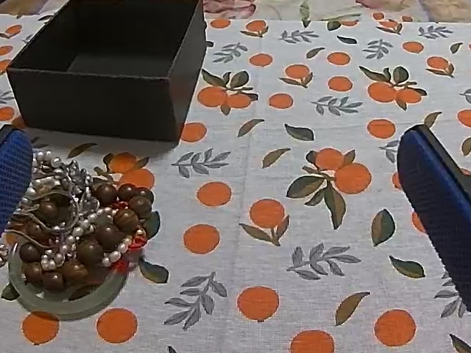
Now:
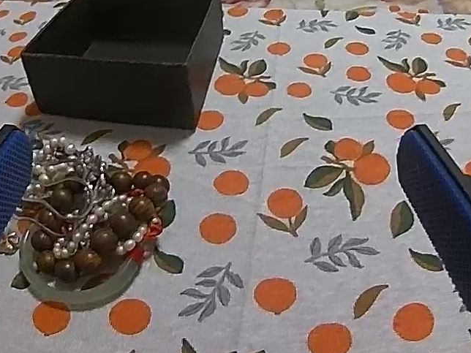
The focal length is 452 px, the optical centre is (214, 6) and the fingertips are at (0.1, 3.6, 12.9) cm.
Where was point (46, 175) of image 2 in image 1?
[33, 188]
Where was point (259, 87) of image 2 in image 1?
[241, 98]
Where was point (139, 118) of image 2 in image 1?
[123, 131]
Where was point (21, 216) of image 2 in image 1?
[9, 229]
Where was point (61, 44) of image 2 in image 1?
[46, 58]
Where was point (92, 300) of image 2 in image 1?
[80, 310]
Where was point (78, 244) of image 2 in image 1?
[65, 256]
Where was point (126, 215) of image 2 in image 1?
[111, 227]
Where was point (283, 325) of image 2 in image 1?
[266, 332]
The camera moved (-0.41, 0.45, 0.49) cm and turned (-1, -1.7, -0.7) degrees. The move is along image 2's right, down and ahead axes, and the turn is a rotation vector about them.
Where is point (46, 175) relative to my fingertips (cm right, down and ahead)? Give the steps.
Same point in image 1: (33, 188)
Lens distortion: too large to triangulate
Estimated depth ≈ 25.2 cm
Right of the camera ≈ -10.4 cm
Down from the camera ≈ 10.5 cm
From the fingertips = (right, down, depth) - fingertips = (-10.4, 10.5, 25.2) - (0.1, 3.6, 12.9) = (-10.5, 6.9, 12.3) cm
Is that point where the fingertips would close? no
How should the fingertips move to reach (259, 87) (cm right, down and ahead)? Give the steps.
Same point in image 1: (241, 98)
Lens distortion: small
Corrected for the turn = (241, 98) rotated by (1, 1.7, 0.7) degrees = (253, 90)
Parallax in x = 253 - 259 = -6 px, too small to triangulate
Estimated depth ≈ 34.7 cm
Right of the camera = (x - centre x) · depth / focal length = (259 - 214) · 34.7 / 452 = 3.5 cm
Down from the camera = (y - centre y) · depth / focal length = (87 - 6) · 34.7 / 452 = 6.2 cm
From the fingertips = (right, down, depth) - fingertips = (3.5, 6.2, 34.7) - (0.1, 3.6, 12.9) = (3.4, 2.6, 21.8) cm
Is that point where the fingertips would close? no
